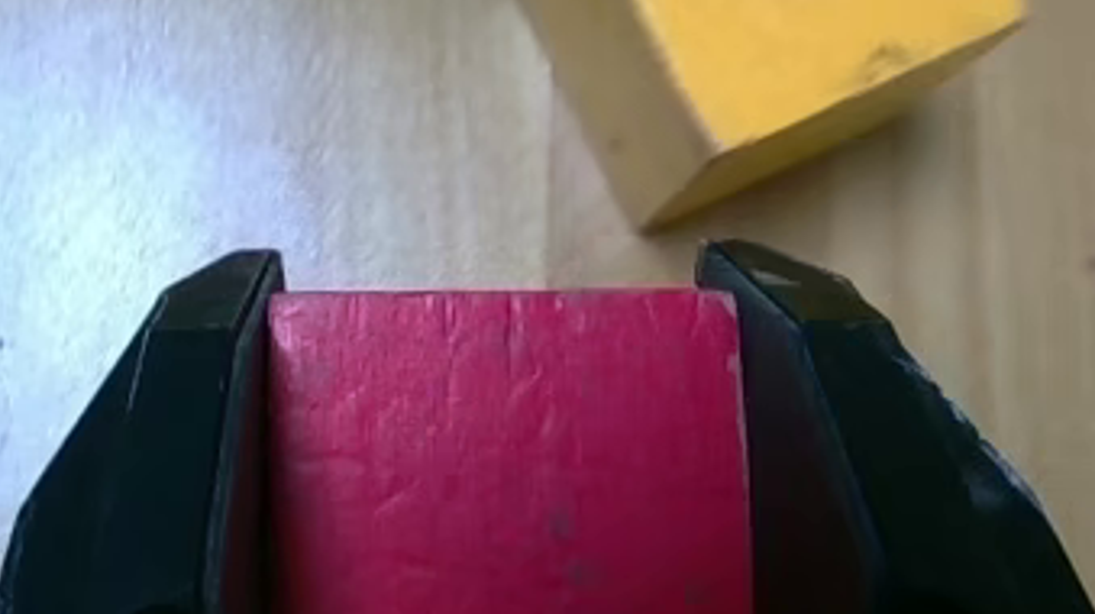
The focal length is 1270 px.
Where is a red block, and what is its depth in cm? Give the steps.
Pixel: (511, 515)
Edges: (274, 537), (752, 533)
Size in pixels = sqrt((752 - 274)**2 + (537 - 533)**2) = 478 px
Physical size ~ 3.8 cm
Distance = focal length * physical size / size in pixels = 1270 * 3.8 / 478 = 10.1 cm
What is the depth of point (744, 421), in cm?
10.5
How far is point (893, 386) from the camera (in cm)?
9.5
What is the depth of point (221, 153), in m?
0.17
